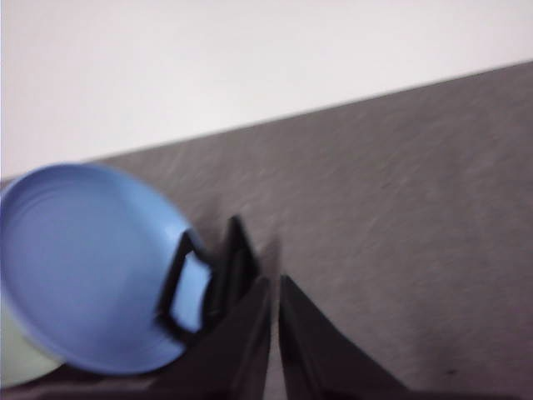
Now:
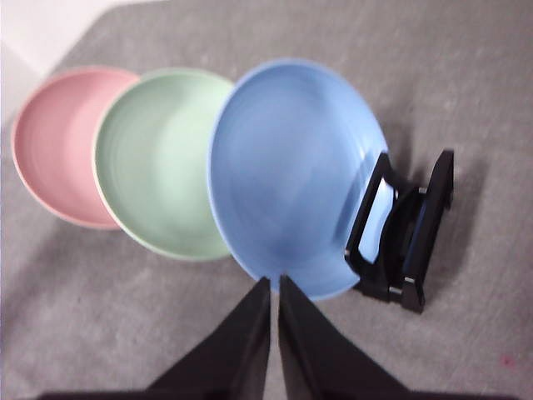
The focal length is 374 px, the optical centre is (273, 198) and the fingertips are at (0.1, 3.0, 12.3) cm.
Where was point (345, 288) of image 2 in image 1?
[170, 361]
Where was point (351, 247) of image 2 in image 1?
[161, 309]
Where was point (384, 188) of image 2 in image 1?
[196, 269]
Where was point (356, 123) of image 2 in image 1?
[163, 218]
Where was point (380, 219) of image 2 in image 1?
[197, 298]
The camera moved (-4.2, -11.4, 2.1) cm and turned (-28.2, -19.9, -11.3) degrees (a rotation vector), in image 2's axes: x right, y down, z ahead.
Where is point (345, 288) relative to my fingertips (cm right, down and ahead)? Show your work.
In image 1: (170, 361)
Lens distortion: small
With the camera's turn undone = (170, 361) rotated by (28.2, 19.9, 11.3) degrees = (297, 157)
Parallax in y = 157 - 288 = -131 px
Pixels from centre = 157 - 198 = -41 px
Depth = (focal length * move down - pixels from centre * move ahead) / parallax = (374 * (-11.4) - (-41) * 2.1) / (-131) = (-4263.6 - (-86.1)) / (-131) = -4177.5 / (-131) = 31.9 cm
Right of the camera = (x - centre x) * depth / focal length = (345 - 273) * 31.9 / 374 = 6.1 cm
Down from the camera = (y - centre y) * depth / focal length = (288 - 198) * 31.9 / 374 = 7.7 cm
From the fingertips = (right, down, depth) - fingertips = (6.1, 7.7, 31.9) - (0.1, 3.0, 12.3) = (6.0, 4.7, 19.6) cm
Would the fingertips close on that exact spot? no
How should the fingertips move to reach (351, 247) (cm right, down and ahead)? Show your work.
In image 1: (161, 309)
Lens distortion: small
With the camera's turn undone = (161, 309) rotated by (28.2, 19.9, 11.3) degrees = (296, 109)
Parallax in y = 109 - 247 = -138 px
Pixels from centre = 109 - 198 = -89 px
Depth = (focal length * move down - pixels from centre * move ahead) / parallax = (374 * (-11.4) - (-89) * 2.1) / (-138) = (-4263.6 - (-186.9)) / (-138) = -4076.7 / (-138) = 29.5 cm
Right of the camera = (x - centre x) * depth / focal length = (351 - 273) * 29.5 / 374 = 6.2 cm
Down from the camera = (y - centre y) * depth / focal length = (247 - 198) * 29.5 / 374 = 3.9 cm
From the fingertips = (right, down, depth) - fingertips = (6.2, 3.9, 29.5) - (0.1, 3.0, 12.3) = (6.1, 0.9, 17.2) cm
Would the fingertips close on that exact spot? no
